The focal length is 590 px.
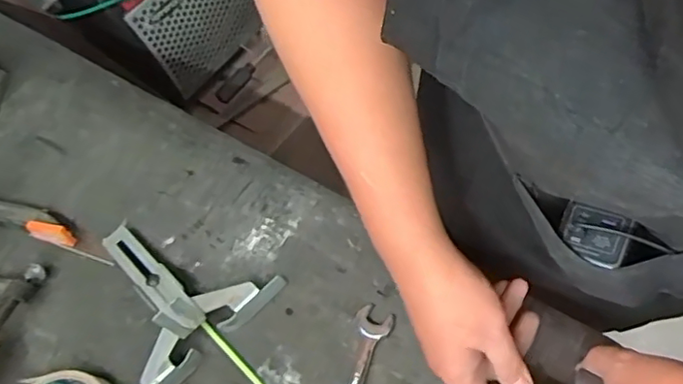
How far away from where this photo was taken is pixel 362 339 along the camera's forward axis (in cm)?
53.0

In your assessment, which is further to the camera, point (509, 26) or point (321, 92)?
point (321, 92)

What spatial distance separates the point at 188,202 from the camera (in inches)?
25.01

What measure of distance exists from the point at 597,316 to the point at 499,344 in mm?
262

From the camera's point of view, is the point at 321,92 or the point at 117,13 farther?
the point at 117,13

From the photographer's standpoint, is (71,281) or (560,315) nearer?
(560,315)

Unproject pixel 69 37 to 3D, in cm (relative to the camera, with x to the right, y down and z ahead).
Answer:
(-40.0, -23.4, 100.4)

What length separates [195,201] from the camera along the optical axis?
63.6 centimetres

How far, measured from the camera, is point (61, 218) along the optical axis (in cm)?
65.1

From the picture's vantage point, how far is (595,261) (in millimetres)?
387

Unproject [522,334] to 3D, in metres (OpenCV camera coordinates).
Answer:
(0.151, 0.118, 0.471)

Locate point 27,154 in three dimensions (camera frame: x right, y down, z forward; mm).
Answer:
(-323, -38, 705)

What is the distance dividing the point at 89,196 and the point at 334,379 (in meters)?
0.329

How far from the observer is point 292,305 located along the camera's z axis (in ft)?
1.834

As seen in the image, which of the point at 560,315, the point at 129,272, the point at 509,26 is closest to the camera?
the point at 509,26

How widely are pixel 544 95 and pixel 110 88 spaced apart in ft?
1.981

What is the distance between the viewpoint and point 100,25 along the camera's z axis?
102.7cm

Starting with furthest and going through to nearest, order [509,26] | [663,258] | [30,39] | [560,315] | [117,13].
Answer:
[117,13], [30,39], [560,315], [663,258], [509,26]

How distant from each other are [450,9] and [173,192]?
1.559 ft

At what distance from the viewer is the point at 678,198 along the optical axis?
0.761 ft

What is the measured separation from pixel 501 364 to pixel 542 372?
74 mm

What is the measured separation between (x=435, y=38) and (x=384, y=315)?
341mm

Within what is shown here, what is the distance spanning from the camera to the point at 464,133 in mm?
519
